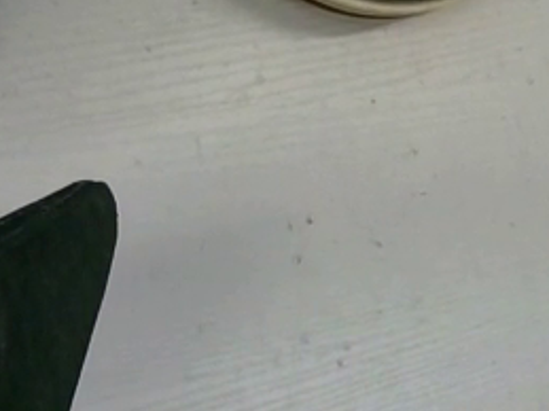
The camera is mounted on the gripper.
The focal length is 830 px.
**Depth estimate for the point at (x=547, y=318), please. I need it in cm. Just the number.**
36.1

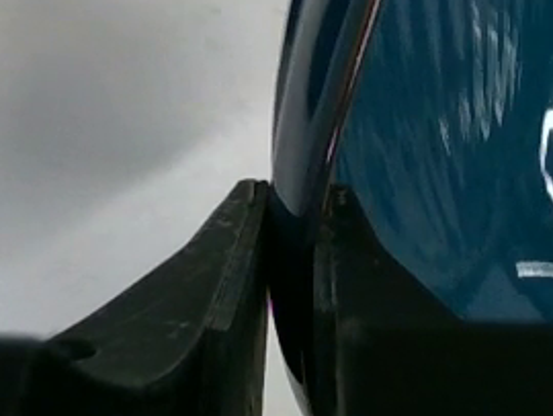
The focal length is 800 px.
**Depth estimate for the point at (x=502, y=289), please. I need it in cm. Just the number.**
21.1

